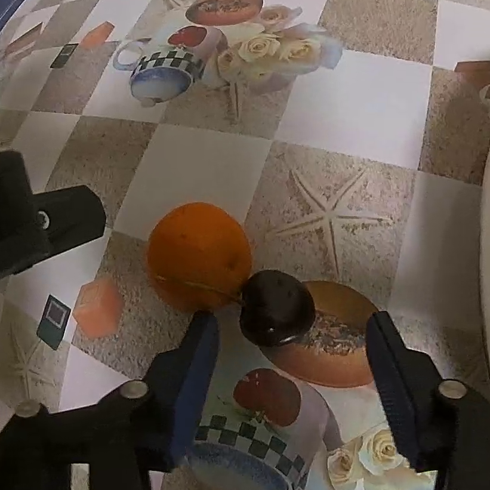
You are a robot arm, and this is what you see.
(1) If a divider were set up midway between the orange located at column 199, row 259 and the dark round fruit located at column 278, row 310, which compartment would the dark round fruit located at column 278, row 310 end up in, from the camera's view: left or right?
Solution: right
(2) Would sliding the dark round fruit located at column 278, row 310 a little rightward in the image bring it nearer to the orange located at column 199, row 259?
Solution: no
